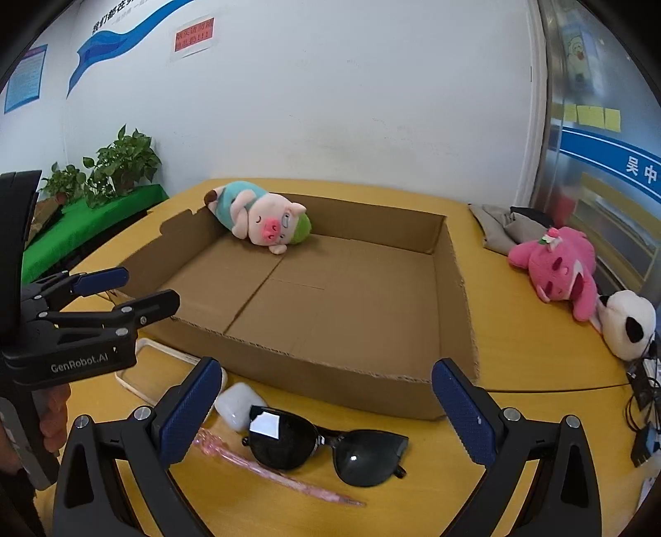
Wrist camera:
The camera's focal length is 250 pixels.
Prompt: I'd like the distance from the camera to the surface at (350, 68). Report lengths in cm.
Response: 63.5cm

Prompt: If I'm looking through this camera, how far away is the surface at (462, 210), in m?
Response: 0.738m

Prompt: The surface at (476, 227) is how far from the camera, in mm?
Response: 628mm

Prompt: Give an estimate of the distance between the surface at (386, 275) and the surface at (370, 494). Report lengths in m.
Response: 0.314m

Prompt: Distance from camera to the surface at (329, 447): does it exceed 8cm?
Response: yes

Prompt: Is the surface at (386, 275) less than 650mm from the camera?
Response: yes

